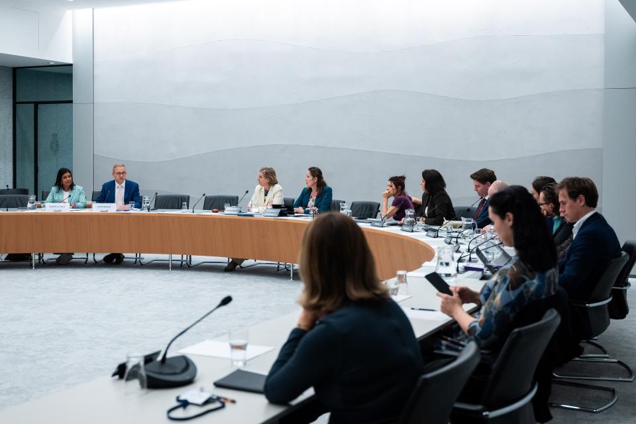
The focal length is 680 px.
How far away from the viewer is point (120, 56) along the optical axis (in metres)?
10.8

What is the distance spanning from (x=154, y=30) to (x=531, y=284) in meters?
9.37

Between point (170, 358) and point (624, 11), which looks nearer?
point (170, 358)

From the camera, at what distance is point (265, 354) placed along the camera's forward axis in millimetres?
2346

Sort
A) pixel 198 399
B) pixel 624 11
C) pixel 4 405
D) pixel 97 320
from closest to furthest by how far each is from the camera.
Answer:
1. pixel 198 399
2. pixel 4 405
3. pixel 97 320
4. pixel 624 11

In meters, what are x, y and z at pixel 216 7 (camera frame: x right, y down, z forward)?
(-1.54, -3.09, 10.22)

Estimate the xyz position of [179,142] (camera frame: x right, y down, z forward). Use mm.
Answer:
(-2151, -1078, 10539)

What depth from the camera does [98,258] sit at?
9.18m

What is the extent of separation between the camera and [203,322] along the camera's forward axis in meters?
5.47

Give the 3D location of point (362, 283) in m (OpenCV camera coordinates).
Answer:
(0.12, 0.19, 1.81)

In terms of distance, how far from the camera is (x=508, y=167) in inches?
341

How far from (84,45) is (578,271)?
31.2ft

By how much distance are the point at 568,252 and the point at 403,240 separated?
7.42 ft

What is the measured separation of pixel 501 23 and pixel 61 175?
19.4 ft

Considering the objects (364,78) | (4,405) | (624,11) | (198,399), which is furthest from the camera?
(364,78)

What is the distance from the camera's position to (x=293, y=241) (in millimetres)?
7293

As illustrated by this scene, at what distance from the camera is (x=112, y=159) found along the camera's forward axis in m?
11.0

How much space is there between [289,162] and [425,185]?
3372 mm

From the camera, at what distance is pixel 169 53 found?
10523 mm

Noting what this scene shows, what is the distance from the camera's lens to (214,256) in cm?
778

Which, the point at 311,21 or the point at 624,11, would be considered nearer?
the point at 624,11

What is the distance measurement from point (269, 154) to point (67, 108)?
453 centimetres

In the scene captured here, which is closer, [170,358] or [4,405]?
[170,358]
